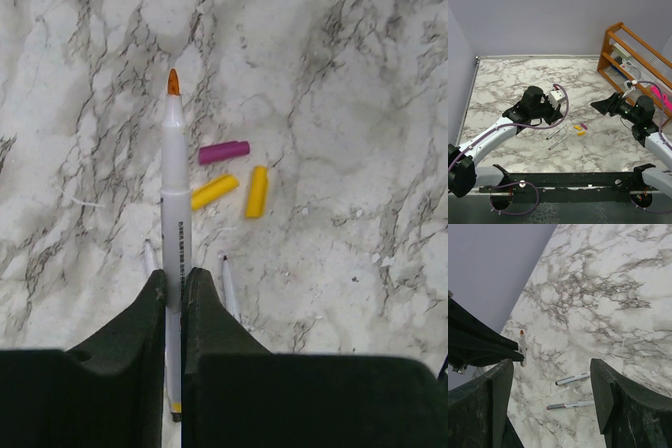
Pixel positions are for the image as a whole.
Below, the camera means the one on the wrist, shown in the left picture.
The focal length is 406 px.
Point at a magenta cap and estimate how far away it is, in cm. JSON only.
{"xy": [224, 152], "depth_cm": 31.4}
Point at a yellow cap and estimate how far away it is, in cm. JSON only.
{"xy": [213, 192], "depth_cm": 30.8}
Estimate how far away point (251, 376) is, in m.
0.033
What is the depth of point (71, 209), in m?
0.304
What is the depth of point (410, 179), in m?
0.336
